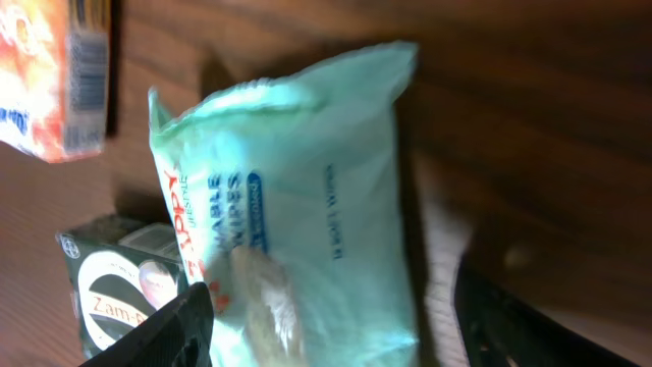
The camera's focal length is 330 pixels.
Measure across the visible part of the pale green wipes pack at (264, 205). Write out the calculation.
Actual size ≈ 6.1 cm
Opposite edges: (167, 207), (398, 204)
Size in the image = √((398 - 167)² + (207 - 204)²) = 231 px
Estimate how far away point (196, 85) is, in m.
0.11
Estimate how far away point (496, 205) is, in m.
0.09
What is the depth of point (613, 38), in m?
0.07
